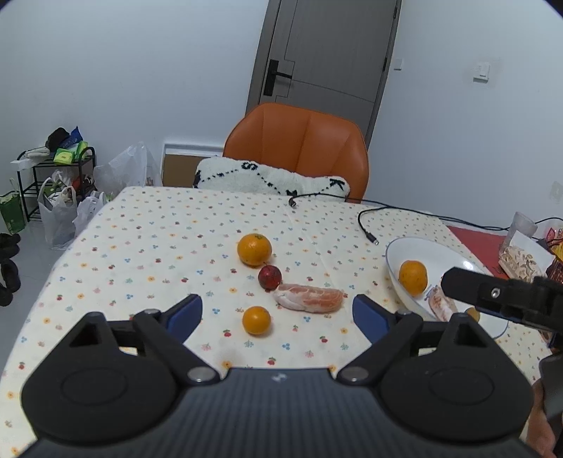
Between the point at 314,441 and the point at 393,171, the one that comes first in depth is the point at 314,441.
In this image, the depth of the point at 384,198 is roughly 60.4 inches.
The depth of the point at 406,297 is 9.7 inches.
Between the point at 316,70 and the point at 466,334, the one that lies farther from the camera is the point at 316,70.
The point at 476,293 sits 4.4 inches from the camera.
